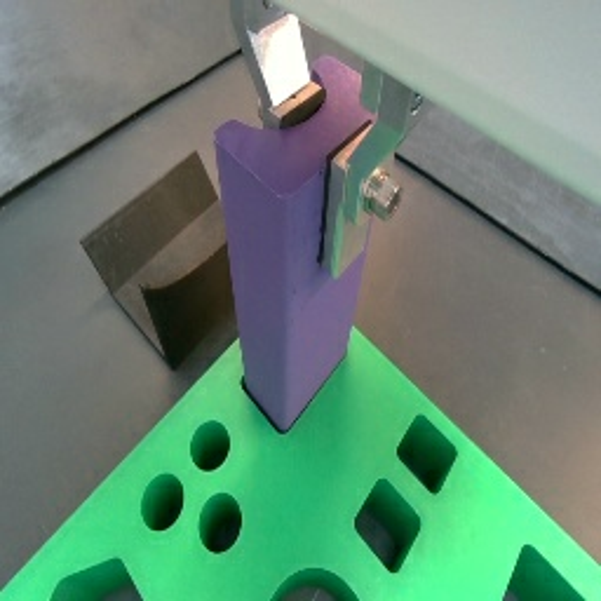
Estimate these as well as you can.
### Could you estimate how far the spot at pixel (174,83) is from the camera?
456mm.

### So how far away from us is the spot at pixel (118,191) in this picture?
368mm.

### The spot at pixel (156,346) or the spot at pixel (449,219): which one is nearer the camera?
The spot at pixel (156,346).

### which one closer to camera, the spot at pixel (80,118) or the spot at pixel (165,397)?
The spot at pixel (165,397).

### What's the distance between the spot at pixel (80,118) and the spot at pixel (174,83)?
117mm.

